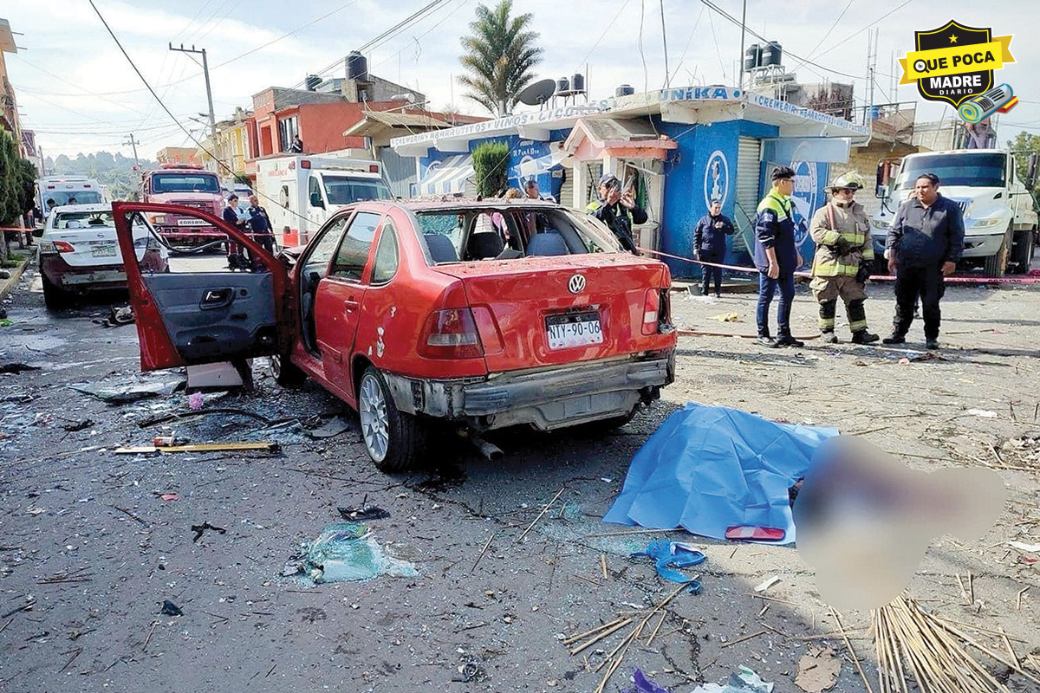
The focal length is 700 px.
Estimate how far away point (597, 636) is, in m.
2.72
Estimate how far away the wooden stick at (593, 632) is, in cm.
272.0
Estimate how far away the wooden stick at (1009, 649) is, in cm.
254.1
